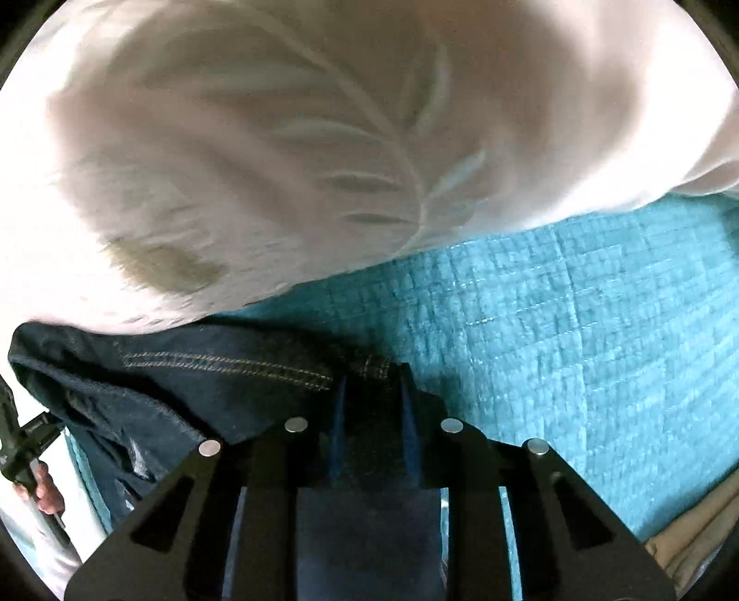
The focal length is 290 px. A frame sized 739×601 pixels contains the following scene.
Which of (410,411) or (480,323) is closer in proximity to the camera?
(410,411)

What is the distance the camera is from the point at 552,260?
0.356 feet

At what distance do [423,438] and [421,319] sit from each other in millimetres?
56

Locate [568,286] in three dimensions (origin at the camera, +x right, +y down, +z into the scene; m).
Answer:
(0.091, -0.007, 0.106)

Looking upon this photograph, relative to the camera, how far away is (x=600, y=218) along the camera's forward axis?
0.101 m

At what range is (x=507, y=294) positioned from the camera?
0.372ft

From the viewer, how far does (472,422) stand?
0.374 feet

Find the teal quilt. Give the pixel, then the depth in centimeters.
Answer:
(578, 347), 10.4 centimeters

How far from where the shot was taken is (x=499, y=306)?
0.114 meters

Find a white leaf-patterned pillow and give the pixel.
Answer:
(300,162)

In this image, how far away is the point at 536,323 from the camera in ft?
0.359

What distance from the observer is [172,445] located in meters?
0.131

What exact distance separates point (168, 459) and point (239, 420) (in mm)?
80

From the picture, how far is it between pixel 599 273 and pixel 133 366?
270mm

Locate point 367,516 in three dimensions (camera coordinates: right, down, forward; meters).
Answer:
(-0.001, 0.090, 0.095)

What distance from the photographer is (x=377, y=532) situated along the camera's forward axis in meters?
0.092

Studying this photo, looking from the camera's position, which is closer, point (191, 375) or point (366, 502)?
point (366, 502)
